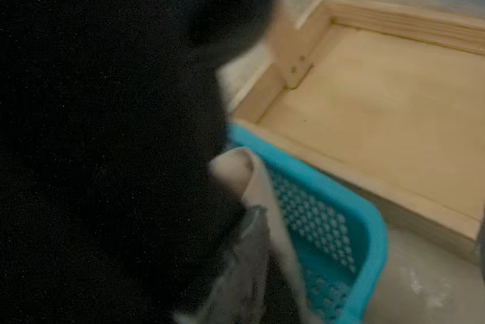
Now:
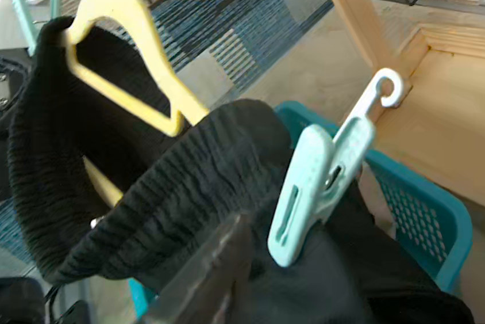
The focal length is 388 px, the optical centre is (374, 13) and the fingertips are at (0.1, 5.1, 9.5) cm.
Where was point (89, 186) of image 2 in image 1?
out of view
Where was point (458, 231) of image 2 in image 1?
[371, 238]
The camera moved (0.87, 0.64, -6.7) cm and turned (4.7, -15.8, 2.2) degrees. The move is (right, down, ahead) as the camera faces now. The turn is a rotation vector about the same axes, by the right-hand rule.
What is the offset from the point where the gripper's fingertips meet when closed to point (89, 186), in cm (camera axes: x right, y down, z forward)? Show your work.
Match in image 1: out of view, so can't triangulate
Depth by eye ≈ 25.5 cm
Right of the camera ≈ -18.8 cm
Down from the camera ≈ 10.6 cm
Offset = (right, down, depth) − fingertips = (-18.8, 10.6, 25.5) − (0.1, 5.1, 9.5) = (-18.9, 5.5, 16.0) cm
Between the fingers? no
